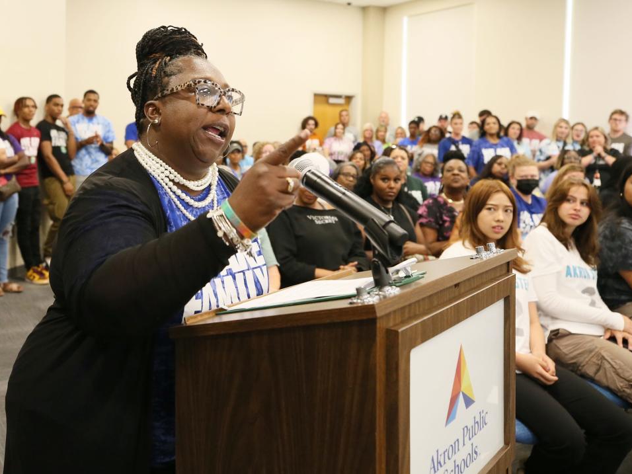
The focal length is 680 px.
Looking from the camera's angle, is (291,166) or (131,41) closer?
(291,166)

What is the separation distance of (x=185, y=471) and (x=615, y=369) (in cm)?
228

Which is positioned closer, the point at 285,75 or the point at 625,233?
the point at 625,233

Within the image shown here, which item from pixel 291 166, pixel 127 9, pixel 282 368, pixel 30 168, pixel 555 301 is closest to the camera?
pixel 282 368

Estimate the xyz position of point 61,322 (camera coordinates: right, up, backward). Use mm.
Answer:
(-457, -154, -1217)

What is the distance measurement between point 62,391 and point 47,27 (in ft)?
23.2

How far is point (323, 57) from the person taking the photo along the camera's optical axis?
1320 centimetres

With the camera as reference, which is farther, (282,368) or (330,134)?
(330,134)

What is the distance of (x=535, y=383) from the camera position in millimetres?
2638

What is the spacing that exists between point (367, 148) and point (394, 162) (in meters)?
4.78

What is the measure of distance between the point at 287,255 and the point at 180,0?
8.91 m

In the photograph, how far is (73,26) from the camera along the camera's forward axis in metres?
10.1

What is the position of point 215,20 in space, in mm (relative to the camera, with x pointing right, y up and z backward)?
(-1738, 3752, -11775)

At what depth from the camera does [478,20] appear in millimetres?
12357

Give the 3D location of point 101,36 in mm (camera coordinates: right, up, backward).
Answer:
(-3266, 3060, -10331)

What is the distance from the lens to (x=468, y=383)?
4.08 ft

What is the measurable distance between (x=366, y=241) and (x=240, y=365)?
3.40m

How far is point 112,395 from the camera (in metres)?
1.16

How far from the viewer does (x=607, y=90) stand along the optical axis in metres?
10.7

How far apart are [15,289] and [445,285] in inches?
223

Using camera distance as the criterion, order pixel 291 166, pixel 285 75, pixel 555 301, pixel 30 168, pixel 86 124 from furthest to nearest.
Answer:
pixel 285 75 → pixel 86 124 → pixel 30 168 → pixel 555 301 → pixel 291 166

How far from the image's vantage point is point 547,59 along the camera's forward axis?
1137 cm

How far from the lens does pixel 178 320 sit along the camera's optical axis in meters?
1.21
